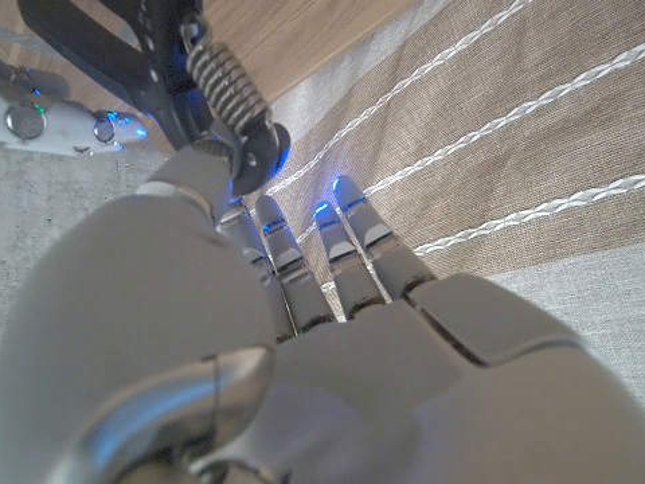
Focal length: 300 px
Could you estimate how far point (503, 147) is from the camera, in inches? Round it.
14
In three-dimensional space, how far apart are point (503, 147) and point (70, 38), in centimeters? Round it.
40
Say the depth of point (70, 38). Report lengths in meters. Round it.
0.13
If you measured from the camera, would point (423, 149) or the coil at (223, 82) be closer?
coil at (223, 82)
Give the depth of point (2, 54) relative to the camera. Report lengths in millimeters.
369
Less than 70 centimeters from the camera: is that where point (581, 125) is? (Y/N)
Y
